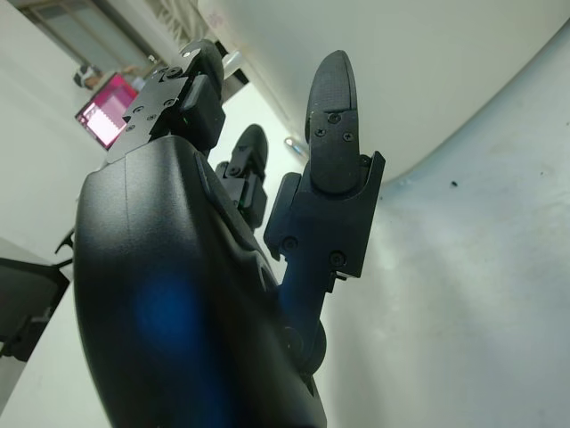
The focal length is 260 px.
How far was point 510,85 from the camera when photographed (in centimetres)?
16.1

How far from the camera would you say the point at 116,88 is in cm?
104.3

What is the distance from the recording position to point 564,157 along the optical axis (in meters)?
0.12

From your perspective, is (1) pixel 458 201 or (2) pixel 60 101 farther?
(2) pixel 60 101

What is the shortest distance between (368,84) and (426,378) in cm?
13.9

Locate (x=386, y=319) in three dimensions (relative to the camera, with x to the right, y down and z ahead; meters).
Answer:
(0.053, 0.055, 0.129)

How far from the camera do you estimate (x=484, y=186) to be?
137 mm

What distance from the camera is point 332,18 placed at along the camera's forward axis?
0.409 feet

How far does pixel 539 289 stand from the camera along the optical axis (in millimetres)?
100

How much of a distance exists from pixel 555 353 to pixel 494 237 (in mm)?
50

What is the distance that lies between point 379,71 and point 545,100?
9.5 cm

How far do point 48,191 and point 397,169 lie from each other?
201.4 cm

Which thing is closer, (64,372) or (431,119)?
(431,119)

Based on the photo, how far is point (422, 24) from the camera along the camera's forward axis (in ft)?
0.43

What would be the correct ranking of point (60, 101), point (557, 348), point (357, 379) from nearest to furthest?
point (557, 348) → point (357, 379) → point (60, 101)

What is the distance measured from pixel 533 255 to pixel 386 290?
6.2 cm

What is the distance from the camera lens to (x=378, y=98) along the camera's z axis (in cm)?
14.4

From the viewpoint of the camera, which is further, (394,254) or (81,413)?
(81,413)

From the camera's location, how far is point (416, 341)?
116 millimetres

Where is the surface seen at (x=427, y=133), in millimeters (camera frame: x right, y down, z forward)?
(88, -44, 156)

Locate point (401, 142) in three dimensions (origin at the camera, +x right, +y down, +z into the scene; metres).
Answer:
(0.073, -0.038, 0.156)

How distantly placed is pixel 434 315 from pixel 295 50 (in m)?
0.14

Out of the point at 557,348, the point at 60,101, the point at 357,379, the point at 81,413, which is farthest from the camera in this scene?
the point at 60,101
